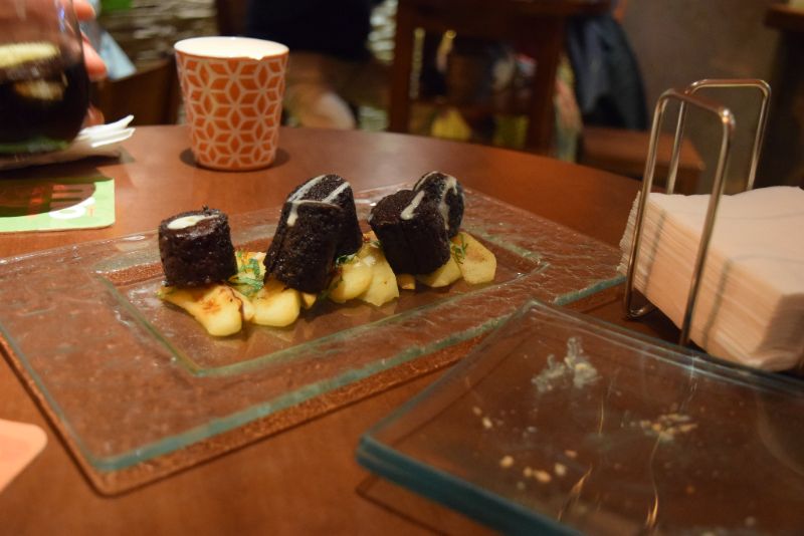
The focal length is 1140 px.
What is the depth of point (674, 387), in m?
0.548
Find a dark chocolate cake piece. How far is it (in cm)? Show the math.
Pixel: (314, 233)
Endpoints: (288, 286), (340, 177)
Size in the image = sqrt((340 - 288)^2 + (286 - 177)^2) = 121 px
Physical size ≈ 6.4 cm
Distance = focal length * physical size / size in the image = 1140 * 6.4 / 121 = 60.3 cm
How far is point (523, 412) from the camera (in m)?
0.524
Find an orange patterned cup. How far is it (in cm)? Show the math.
Pixel: (232, 99)
Endpoints: (225, 37), (240, 170)
Size in the image = sqrt((240 - 225)^2 + (170 - 37)^2) = 134 px
Physical size ≈ 9.4 cm
Distance = focal length * physical size / size in the image = 1140 * 9.4 / 134 = 80.0 cm
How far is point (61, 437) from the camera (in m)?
0.501
